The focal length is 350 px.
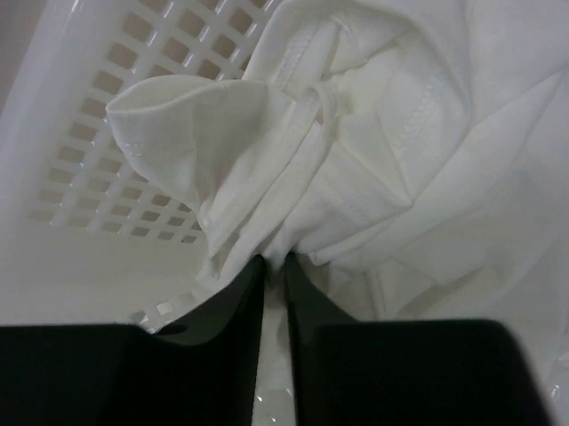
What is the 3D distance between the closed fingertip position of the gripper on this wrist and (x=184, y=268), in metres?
0.060

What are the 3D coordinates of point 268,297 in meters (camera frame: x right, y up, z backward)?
(-0.007, -0.033, -0.143)

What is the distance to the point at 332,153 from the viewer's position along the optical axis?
4.65 inches

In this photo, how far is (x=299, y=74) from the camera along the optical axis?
12.1cm

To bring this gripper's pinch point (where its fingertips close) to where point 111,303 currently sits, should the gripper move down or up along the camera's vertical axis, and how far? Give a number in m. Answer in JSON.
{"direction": "down", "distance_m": 0.020}

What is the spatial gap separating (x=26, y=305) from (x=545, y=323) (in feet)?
0.636

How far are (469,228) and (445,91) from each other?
47mm

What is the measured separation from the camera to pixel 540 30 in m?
0.094

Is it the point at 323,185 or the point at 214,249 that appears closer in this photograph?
the point at 323,185

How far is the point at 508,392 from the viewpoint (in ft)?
0.096

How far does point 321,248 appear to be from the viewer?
13.1 centimetres

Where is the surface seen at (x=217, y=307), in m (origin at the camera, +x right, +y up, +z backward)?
(-0.018, -0.024, -0.090)

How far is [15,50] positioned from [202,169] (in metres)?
0.067

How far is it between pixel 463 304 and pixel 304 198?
0.071 m

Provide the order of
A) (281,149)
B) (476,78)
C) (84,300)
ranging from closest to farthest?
(476,78) < (281,149) < (84,300)

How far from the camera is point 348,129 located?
117 mm

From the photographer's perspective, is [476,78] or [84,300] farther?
[84,300]

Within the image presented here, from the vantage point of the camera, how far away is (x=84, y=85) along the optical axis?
10.7cm

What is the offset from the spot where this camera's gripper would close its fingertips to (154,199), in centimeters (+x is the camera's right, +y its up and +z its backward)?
(-5.3, 2.7, -0.4)

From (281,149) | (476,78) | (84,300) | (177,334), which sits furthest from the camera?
(84,300)

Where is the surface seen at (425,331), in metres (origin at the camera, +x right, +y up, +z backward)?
(0.013, -0.011, -0.033)

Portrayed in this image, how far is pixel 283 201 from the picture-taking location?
0.126 m

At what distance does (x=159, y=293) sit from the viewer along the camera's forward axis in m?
0.174

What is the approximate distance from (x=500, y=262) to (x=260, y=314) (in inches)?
3.38

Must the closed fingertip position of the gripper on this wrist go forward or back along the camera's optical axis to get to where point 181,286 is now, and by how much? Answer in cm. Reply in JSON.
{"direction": "forward", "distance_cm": 3.3}

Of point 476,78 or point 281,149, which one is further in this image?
point 281,149

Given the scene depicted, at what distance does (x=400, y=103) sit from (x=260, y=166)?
0.170ft
